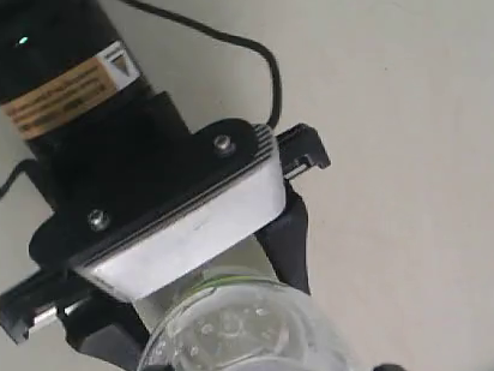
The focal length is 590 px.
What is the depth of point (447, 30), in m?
0.373
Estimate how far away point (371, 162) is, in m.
0.361
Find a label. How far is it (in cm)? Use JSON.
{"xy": [92, 82], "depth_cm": 22.6}
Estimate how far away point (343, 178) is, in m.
0.359
